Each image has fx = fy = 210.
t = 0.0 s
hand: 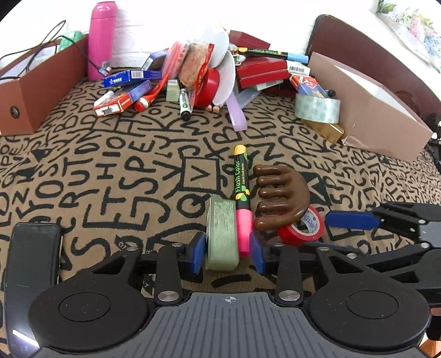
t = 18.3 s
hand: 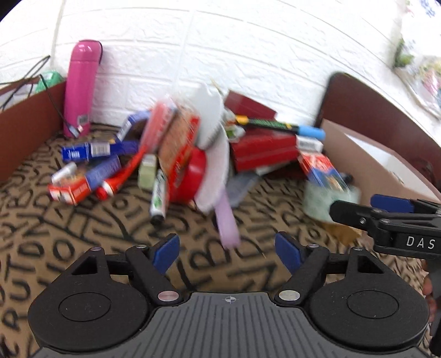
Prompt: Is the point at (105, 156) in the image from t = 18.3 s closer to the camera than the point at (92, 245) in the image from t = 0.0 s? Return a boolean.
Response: False

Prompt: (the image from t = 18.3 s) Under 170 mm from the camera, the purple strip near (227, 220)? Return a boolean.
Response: False

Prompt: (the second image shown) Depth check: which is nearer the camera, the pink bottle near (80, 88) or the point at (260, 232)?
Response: point at (260, 232)

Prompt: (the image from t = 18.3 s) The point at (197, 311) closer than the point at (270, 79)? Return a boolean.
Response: True

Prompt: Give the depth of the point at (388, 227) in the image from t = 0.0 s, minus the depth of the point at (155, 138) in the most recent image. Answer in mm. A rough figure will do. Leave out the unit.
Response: -145

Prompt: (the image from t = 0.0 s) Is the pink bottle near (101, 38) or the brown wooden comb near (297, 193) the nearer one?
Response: brown wooden comb

